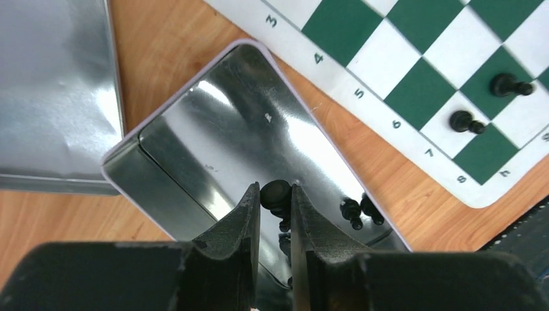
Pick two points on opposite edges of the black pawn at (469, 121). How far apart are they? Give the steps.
Actual size ≈ 2.0 cm
Endpoints: (449, 120), (481, 123)
Size in pixels = √((481 - 449)² + (123 - 120)²) = 32 px
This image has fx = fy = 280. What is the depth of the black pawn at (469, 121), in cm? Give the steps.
Distance = focal length × actual size / size in pixels = 280 × 2.0 / 32 = 17.5 cm
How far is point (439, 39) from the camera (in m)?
0.179
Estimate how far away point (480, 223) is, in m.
0.237
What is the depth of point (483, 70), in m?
0.187
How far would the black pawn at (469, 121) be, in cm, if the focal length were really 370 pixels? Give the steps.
Distance = focal length × actual size / size in pixels = 370 × 2.0 / 32 = 23.1 cm
